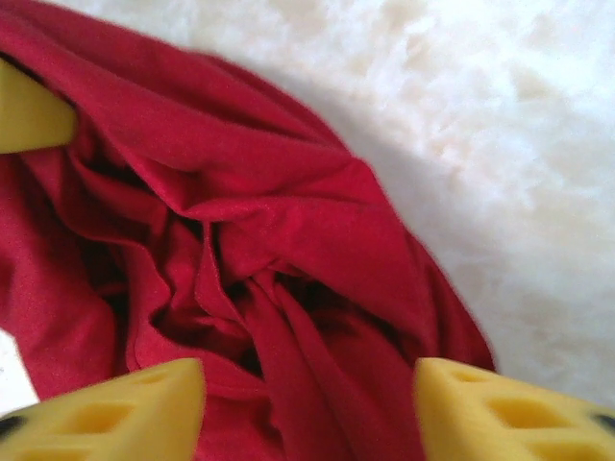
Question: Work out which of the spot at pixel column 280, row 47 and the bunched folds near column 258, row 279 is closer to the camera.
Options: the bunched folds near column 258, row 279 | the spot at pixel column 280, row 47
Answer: the bunched folds near column 258, row 279

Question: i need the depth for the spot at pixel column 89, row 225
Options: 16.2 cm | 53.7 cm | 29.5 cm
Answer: 16.2 cm

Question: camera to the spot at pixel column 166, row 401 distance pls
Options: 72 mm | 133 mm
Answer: 72 mm

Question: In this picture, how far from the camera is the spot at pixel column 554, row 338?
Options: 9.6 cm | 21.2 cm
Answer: 21.2 cm

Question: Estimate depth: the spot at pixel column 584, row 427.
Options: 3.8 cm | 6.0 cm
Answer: 6.0 cm

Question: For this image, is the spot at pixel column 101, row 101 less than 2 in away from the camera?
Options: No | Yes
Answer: No

